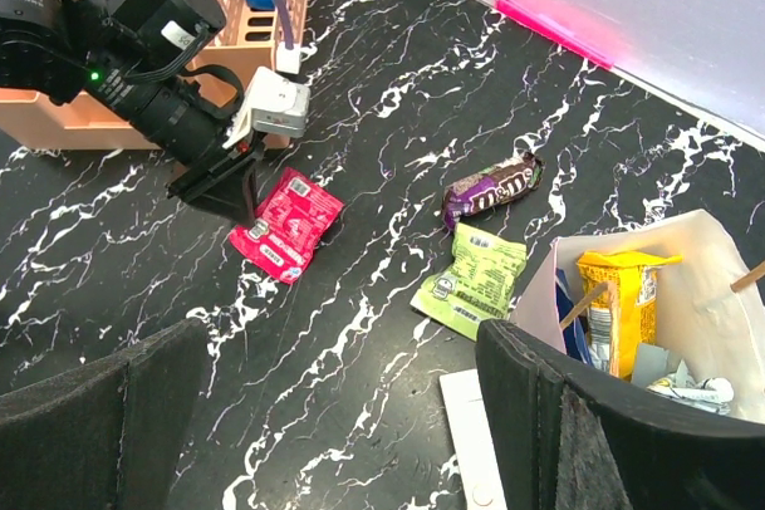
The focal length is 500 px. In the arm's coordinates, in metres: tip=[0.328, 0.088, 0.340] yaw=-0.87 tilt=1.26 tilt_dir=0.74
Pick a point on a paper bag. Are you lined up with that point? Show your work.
Paper bag: pixel (712, 317)
Going straight down, the gripper lands at: (392, 419)
Gap right in the picture ≈ 0.197 m
Gap up in the picture ≈ 0.041 m
Picture right, in the arm's axes = (cos(yaw), sin(yaw)) = (cos(-0.87), sin(-0.87)) = (0.645, -0.764)
Picture up, in the arm's axes = (-sin(yaw), cos(yaw)) = (0.764, 0.645)
Move = gap right × picture right + gap up × picture up = 0.197 × (0.645, -0.764) + 0.041 × (0.764, 0.645) = (0.158, -0.124) m
New position = tip + move = (0.328, 0.088) + (0.158, -0.124) = (0.486, -0.036) m
Length of the move = √(0.158² + (-0.124)²) = 0.201 m
Lined up (within 0.02 m)? 0.201 ≥ 0.02, so no
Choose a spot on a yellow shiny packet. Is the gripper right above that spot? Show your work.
Yellow shiny packet: pixel (632, 270)
Going straight down, the gripper lands at: (392, 419)
Gap right in the picture ≈ 0.158 m
Gap up in the picture ≈ 0.073 m
Picture right, in the arm's axes = (cos(yaw), sin(yaw)) = (cos(-0.87), sin(-0.87)) = (0.645, -0.764)
Picture up, in the arm's axes = (-sin(yaw), cos(yaw)) = (0.764, 0.645)
Move = gap right × picture right + gap up × picture up = 0.158 × (0.645, -0.764) + 0.073 × (0.764, 0.645) = (0.158, -0.074) m
New position = tip + move = (0.328, 0.088) + (0.158, -0.074) = (0.486, 0.014) m
Length of the move = √(0.158² + (-0.074)²) = 0.174 m
Lined up (within 0.02 m)? 0.174 ≥ 0.02, so no
